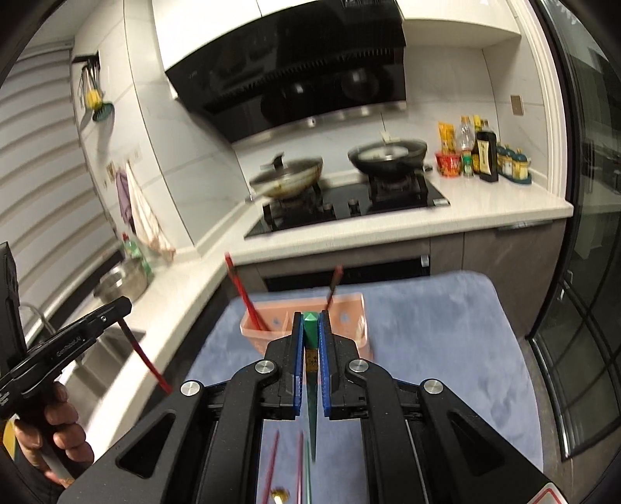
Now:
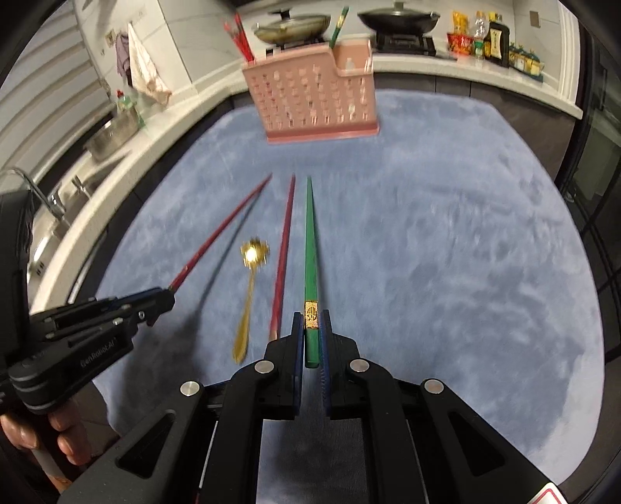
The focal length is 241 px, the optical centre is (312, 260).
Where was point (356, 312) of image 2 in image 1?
out of view
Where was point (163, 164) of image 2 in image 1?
[178, 356]
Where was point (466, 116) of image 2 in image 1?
[457, 319]
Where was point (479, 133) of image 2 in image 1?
[467, 347]
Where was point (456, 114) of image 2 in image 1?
[448, 320]
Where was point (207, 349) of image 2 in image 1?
out of view
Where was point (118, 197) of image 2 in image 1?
[145, 395]
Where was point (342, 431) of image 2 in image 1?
out of view
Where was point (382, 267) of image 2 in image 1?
out of view
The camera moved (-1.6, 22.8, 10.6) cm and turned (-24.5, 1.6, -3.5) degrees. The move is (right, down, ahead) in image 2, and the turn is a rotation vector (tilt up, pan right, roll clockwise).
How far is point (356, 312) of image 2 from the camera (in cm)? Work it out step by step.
Same point in image 1: out of view, so can't triangulate
Estimated depth ≈ 18.6 cm
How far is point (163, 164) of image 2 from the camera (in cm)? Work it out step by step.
Same point in image 1: (178, 356)
Lens distortion: too large to triangulate
Estimated depth ≈ 47.6 cm
